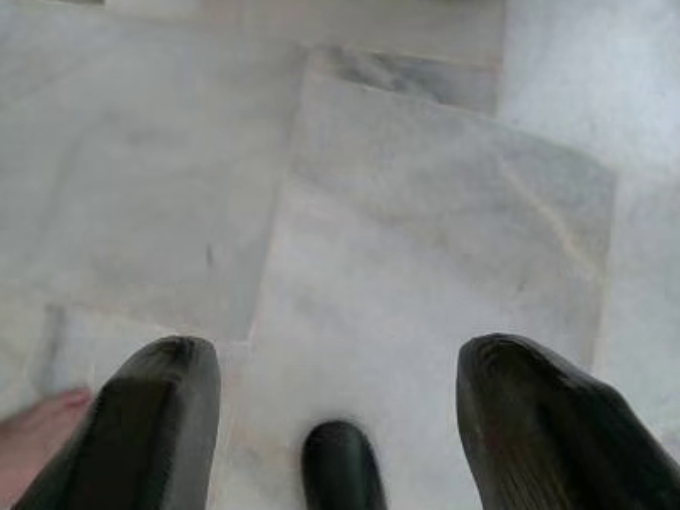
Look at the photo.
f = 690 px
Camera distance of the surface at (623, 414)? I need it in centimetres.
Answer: 7.5 cm, roughly.
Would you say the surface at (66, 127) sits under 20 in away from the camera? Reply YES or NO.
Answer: NO
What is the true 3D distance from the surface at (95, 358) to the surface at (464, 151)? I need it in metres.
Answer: Around 0.424 m, point to point.
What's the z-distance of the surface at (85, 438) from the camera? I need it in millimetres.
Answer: Estimated at 66 mm.
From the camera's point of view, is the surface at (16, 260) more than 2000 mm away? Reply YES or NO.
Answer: NO
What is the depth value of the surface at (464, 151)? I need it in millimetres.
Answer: 709 mm from the camera.
